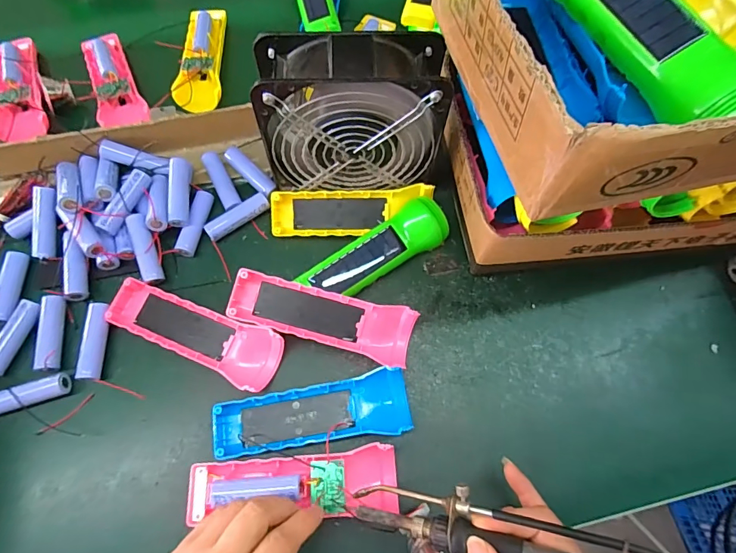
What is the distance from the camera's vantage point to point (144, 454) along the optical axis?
1.126ft

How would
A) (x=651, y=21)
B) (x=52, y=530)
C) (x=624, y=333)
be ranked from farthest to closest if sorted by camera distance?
(x=624, y=333)
(x=52, y=530)
(x=651, y=21)

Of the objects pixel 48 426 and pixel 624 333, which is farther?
pixel 624 333

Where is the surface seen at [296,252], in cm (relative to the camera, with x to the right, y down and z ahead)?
(-7.0, -2.4, 41.3)

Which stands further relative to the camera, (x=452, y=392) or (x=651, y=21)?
(x=452, y=392)

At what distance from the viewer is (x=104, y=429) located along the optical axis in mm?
352

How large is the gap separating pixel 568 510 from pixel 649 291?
0.711 ft

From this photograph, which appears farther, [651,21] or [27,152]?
[27,152]

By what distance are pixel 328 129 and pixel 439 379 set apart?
230 mm

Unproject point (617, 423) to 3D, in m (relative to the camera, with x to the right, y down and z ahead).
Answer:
(0.211, 0.124, 0.355)

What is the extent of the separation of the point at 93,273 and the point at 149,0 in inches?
22.54

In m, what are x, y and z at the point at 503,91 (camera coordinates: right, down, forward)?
(0.076, -0.104, 0.236)

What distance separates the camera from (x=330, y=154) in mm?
359

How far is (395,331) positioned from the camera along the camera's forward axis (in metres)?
0.374

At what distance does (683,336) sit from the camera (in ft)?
1.267

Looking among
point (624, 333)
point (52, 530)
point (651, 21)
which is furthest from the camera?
point (624, 333)

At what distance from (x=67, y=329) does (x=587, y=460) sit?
46.2 centimetres

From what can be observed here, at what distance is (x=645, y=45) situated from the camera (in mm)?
224

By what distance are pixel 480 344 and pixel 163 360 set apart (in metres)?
0.282

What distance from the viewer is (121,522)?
322mm

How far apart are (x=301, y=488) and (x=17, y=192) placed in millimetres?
394

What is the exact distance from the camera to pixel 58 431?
347mm

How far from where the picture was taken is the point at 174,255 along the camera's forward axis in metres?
0.407
